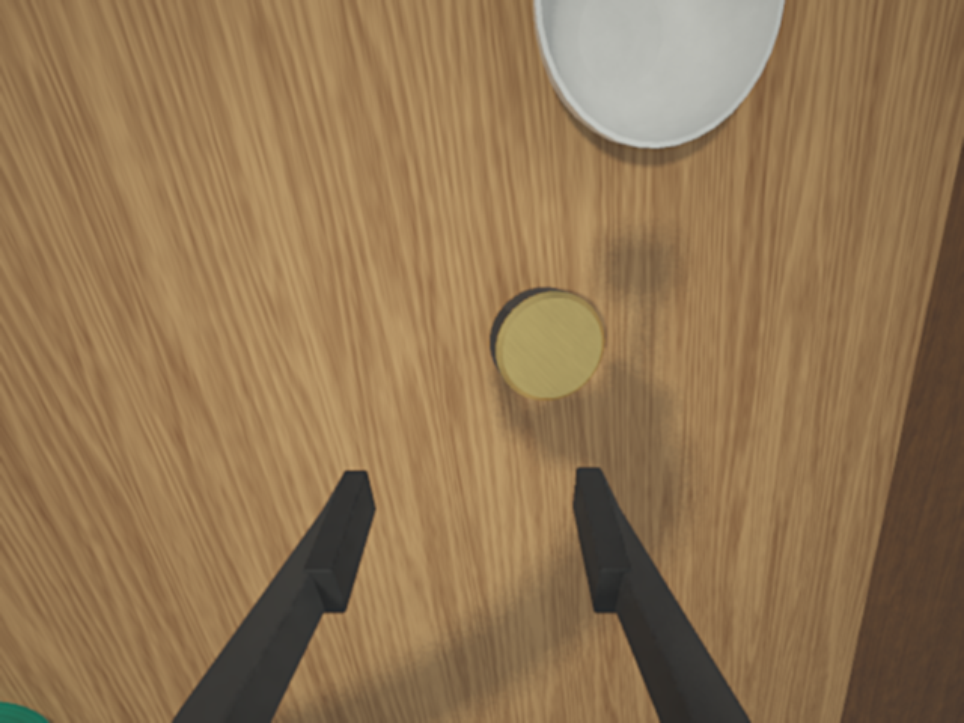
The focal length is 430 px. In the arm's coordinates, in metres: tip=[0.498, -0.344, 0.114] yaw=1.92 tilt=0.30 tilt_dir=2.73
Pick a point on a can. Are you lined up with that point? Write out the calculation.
Can: at (546, 342)
Spot straight below the gripper: (432, 345)
Offset right in the picture ≈ 0.081 m
Offset up in the picture ≈ 0.004 m
Picture right, in the arm's axes = (cos(yaw), sin(yaw)) = (cos(1.92), sin(1.92)) = (-0.342, 0.940)
Picture up, in the arm's axes = (-sin(yaw), cos(yaw)) = (-0.940, -0.342)
Move = offset right * picture right + offset up * picture up = 0.081 * (-0.342, 0.940) + 0.004 * (-0.940, -0.342) = (-0.031, 0.075) m
New position = tip + move = (0.498, -0.344) + (-0.031, 0.075) = (0.467, -0.269) m
Length of the move = sqrt((-0.031)^2 + 0.075^2) = 0.081 m
Lined up (within 0.02 m)? 0.081 >= 0.02, so no
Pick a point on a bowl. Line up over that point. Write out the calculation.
Bowl: at (654, 62)
Spot straight below the gripper: (432, 345)
Offset right in the picture ≈ 0.167 m
Offset up in the picture ≈ 0.193 m
Picture right, in the arm's axes = (cos(yaw), sin(yaw)) = (cos(1.92), sin(1.92)) = (-0.342, 0.940)
Picture up, in the arm's axes = (-sin(yaw), cos(yaw)) = (-0.940, -0.342)
Move = offset right * picture right + offset up * picture up = 0.167 * (-0.342, 0.940) + 0.193 * (-0.940, -0.342) = (-0.239, 0.091) m
New position = tip + move = (0.498, -0.344) + (-0.239, 0.091) = (0.259, -0.253) m
Length of the move = sqrt((-0.239)^2 + 0.091^2) = 0.256 m
Already lined up (within 0.02 m)? 0.256 >= 0.02, so no
